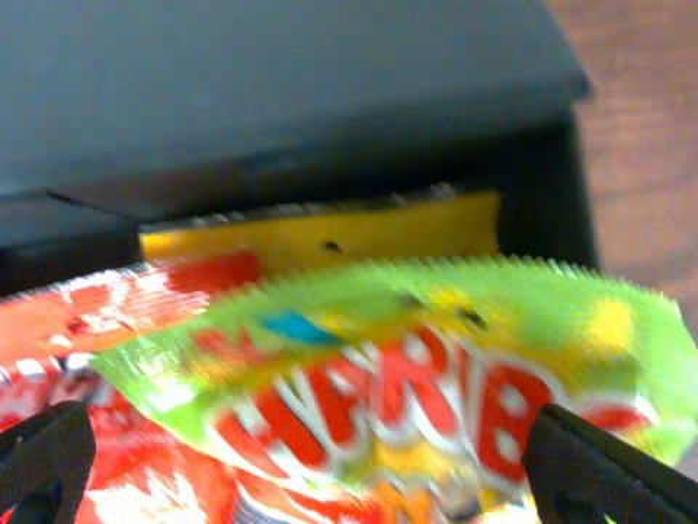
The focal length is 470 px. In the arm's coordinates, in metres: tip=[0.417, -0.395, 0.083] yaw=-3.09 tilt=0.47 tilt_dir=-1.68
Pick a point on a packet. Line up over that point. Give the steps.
Packet: pixel (362, 379)
Where the gripper would land: (299, 422)
Error right in the picture ≈ 0.013 m
Error up in the picture ≈ 0.009 m
Picture right, in the arm's axes = (cos(yaw), sin(yaw)) = (cos(-3.09), sin(-3.09)) = (-0.999, -0.052)
Picture up, in the arm's axes = (-sin(yaw), cos(yaw)) = (0.052, -0.999)
Move = error right × picture right + error up × picture up = 0.013 × (-0.999, -0.052) + 0.009 × (0.052, -0.999) = (-0.013, -0.010) m
Target = tip + move = (0.417, -0.395) + (-0.013, -0.010) = (0.404, -0.405) m
Distance to move = √((-0.013)² + (-0.010)²) = 0.016 m
Lined up already (within 0.02 m)? 0.016 < 0.02, so yes
